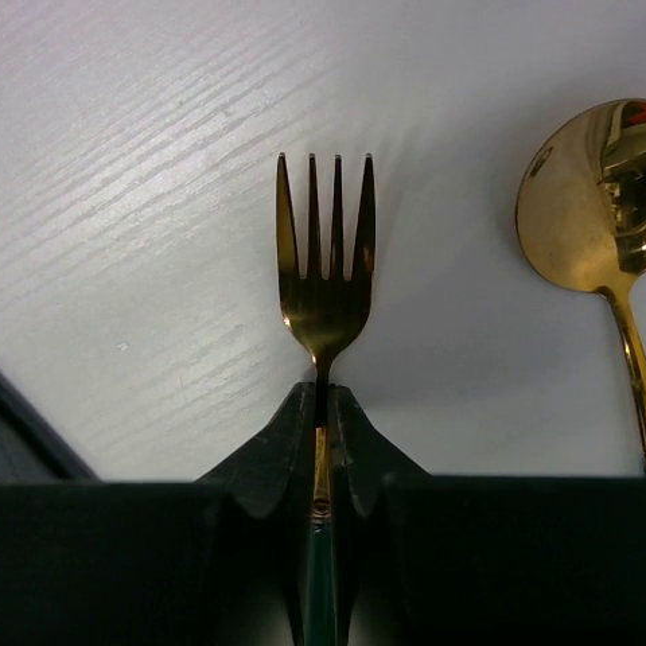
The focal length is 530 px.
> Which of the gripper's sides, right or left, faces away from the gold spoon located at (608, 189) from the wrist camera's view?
left
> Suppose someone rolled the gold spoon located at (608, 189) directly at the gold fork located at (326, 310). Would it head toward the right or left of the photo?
left
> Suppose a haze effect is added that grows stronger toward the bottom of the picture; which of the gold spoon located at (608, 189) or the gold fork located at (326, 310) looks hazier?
the gold fork
